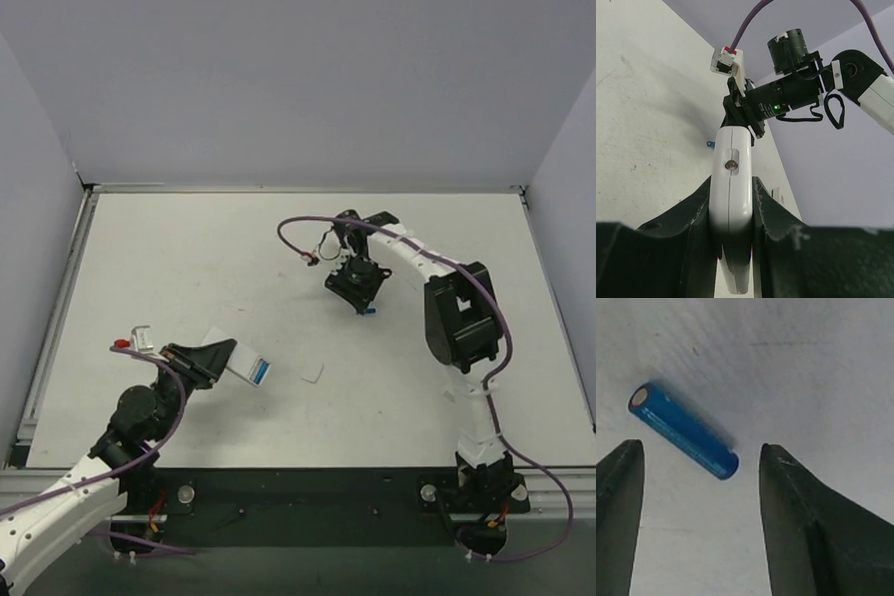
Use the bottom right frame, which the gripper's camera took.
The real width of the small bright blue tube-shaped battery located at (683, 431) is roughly 1.1cm.
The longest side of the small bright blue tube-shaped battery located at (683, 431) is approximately 4.0cm.
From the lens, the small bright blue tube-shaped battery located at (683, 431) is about 15.2cm away.
